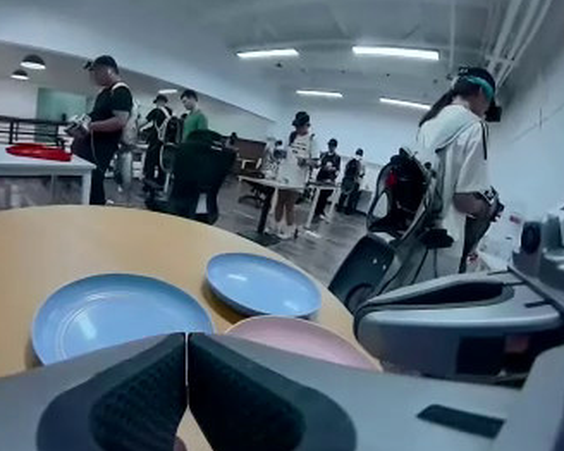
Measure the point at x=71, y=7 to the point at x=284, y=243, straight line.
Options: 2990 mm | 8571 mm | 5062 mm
5062 mm
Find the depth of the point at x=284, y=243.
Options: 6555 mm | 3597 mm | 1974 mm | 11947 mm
3597 mm
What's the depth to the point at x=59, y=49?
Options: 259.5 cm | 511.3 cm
259.5 cm
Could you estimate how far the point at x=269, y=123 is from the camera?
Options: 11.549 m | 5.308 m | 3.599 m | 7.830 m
7.830 m
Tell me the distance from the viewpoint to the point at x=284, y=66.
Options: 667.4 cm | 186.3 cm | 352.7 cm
667.4 cm
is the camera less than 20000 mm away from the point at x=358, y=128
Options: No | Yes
Yes
